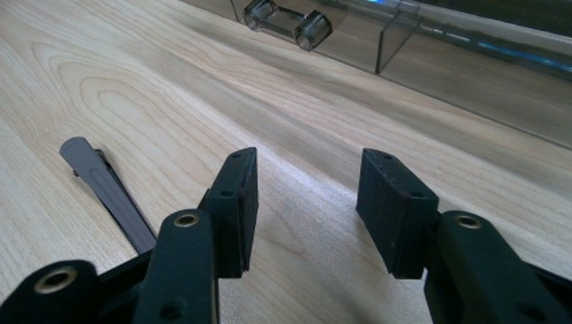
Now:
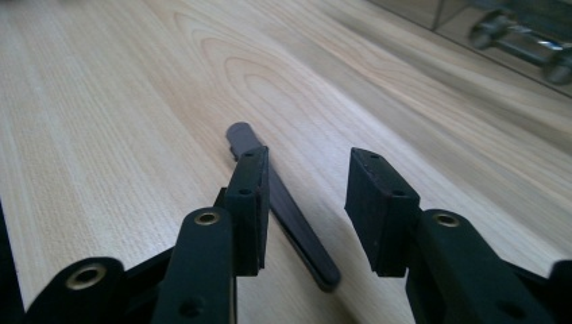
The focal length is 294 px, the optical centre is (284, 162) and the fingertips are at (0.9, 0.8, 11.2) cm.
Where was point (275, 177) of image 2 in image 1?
[119, 183]
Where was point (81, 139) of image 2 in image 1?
out of view
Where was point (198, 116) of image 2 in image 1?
[49, 140]
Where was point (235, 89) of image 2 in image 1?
[88, 108]
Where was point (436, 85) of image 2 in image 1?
[272, 71]
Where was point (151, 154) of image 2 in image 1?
out of view
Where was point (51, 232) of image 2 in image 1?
out of view
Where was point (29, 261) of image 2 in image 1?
out of view
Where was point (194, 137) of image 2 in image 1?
[43, 161]
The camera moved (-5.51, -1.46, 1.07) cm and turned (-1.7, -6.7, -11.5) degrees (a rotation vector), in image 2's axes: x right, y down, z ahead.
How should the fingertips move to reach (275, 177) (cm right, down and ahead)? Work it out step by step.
Same point in image 1: (119, 183)
Lens distortion: small
Corrected for the turn = (119, 183) rotated by (1.7, 6.7, 11.5) degrees = (161, 145)
Disparity in x = 161 - 275 = -114 px
Pixels from centre = 161 - 284 = -123 px
Depth = (focal length * move right - pixels from centre * move ahead) / disparity = (294 * (-5.51) - (-123) * 1.07) / (-114) = (-1619.94 - (-131.61)) / (-114) = -1488.33 / (-114) = 13.1 cm
Right of the camera = (x - centre x) * depth / focal length = (275 - 284) * 13.1 / 294 = -0.4 cm
Down from the camera = (y - centre y) * depth / focal length = (177 - 162) * 13.1 / 294 = 0.7 cm
Offset = (right, down, depth) - fingertips = (-0.4, 0.7, 13.1) - (0.9, 0.8, 11.2) = (-1.3, -0.1, 1.9) cm
Between the fingers? no
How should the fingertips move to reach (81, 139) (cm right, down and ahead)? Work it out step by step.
Same point in image 1: out of view, so can't triangulate
Depth by eye: about 15.5 cm
Right of the camera = (x - centre x) * depth / focal length = (81 - 284) * 15.5 / 294 = -10.7 cm
Down from the camera = (y - centre y) * depth / focal length = (139 - 162) * 15.5 / 294 = -1.2 cm
Offset = (right, down, depth) - fingertips = (-10.7, -1.2, 15.5) - (0.9, 0.8, 11.2) = (-11.6, -2.0, 4.3) cm
Between the fingers? no
